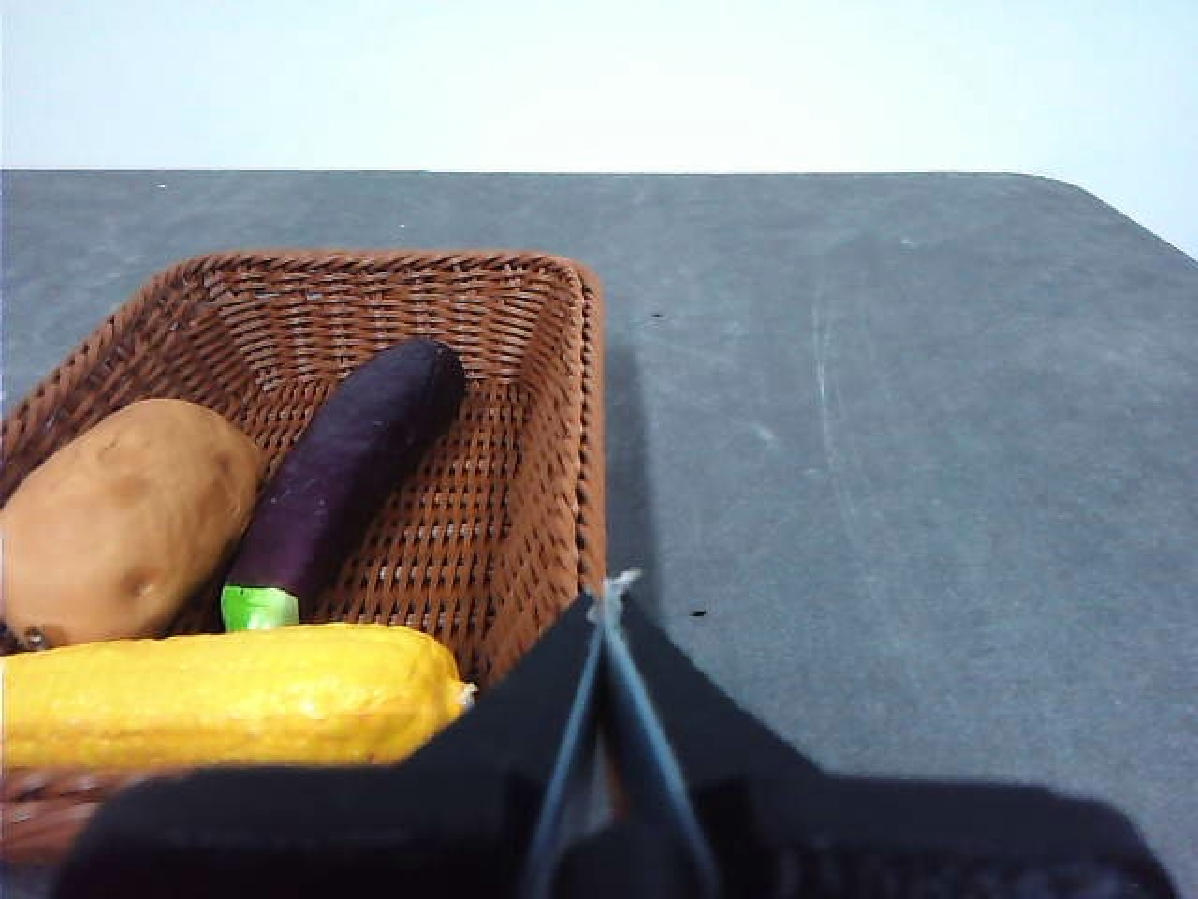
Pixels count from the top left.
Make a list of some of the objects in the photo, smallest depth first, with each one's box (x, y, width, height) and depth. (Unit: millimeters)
1. yellow corn cob: [0, 624, 468, 144], 199 mm
2. brown potato: [0, 399, 264, 247], 228 mm
3. purple eggplant: [221, 339, 245, 290], 311 mm
4. brown wicker basket: [0, 251, 605, 611], 321 mm

